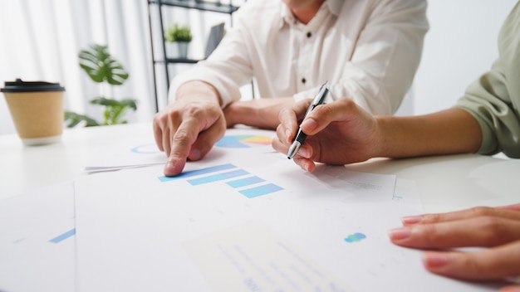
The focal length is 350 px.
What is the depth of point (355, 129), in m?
0.549
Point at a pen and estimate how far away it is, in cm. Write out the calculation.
Position in the image: (310, 109)
Endpoints: (289, 158), (327, 81)
Apparent span = sqrt((327 - 289)^2 + (158 - 81)^2) = 86 px
Physical span ≈ 12.5 cm
Depth = focal length * physical span / apparent span = 350 * 12.5 / 86 = 50.9 cm
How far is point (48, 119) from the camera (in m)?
0.796
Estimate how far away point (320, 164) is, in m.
0.587
